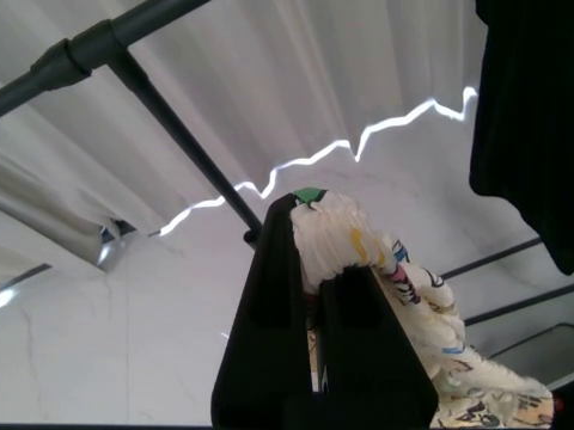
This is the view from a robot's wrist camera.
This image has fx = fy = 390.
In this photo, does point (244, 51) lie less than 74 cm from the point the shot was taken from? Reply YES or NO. NO
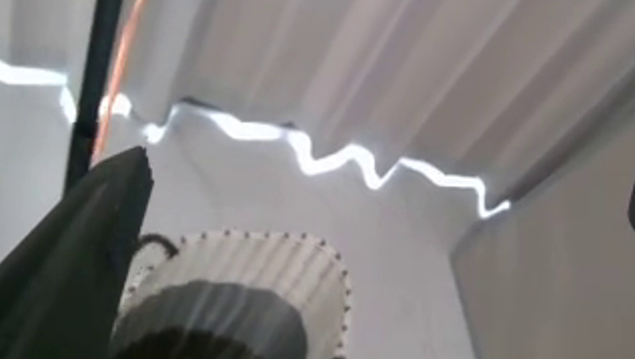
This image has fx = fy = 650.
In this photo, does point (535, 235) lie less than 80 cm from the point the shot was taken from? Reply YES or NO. NO
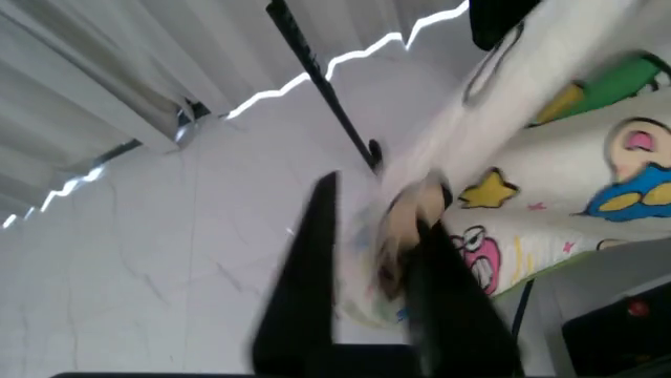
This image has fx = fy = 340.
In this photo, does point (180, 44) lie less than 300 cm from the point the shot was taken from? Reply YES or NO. YES
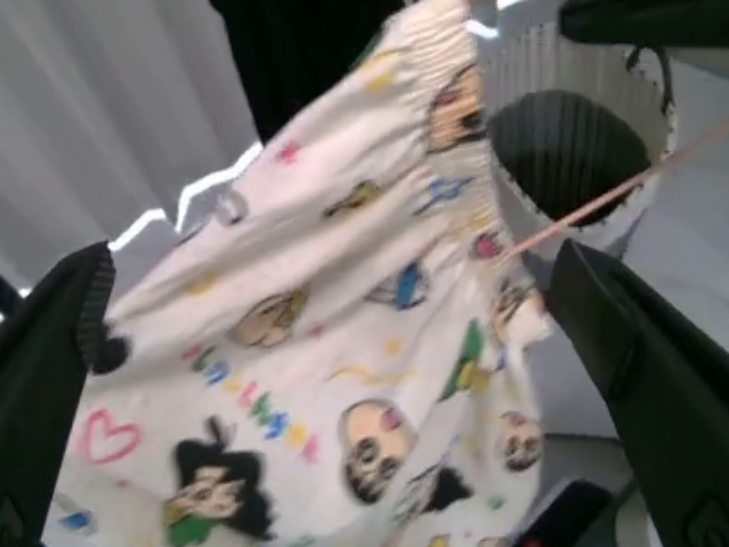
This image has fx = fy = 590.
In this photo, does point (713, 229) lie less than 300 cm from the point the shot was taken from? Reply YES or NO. YES
